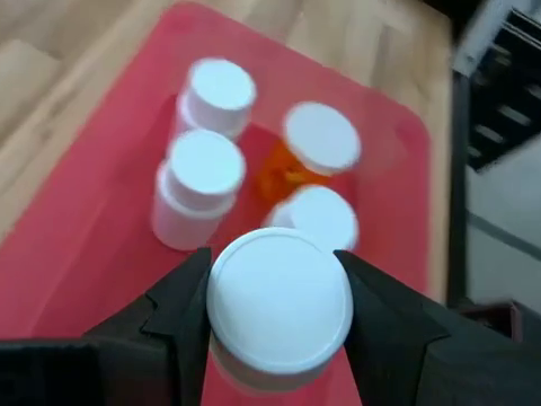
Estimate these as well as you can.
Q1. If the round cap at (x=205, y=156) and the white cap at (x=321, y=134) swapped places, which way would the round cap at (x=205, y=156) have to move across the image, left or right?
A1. Right

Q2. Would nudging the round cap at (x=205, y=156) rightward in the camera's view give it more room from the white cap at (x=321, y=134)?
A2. No

